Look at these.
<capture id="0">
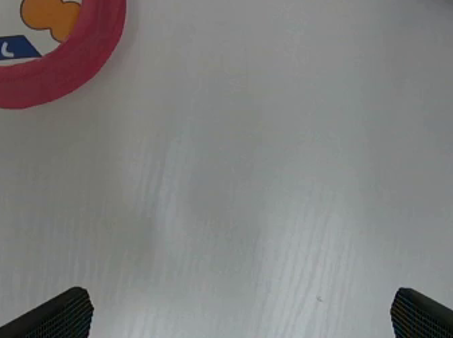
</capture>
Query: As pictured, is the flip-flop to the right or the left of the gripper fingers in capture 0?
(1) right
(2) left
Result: 2
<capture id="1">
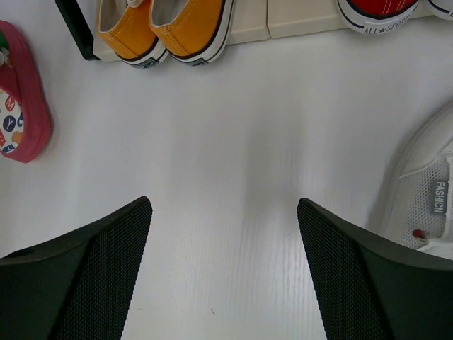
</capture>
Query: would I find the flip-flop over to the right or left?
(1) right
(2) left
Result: 2
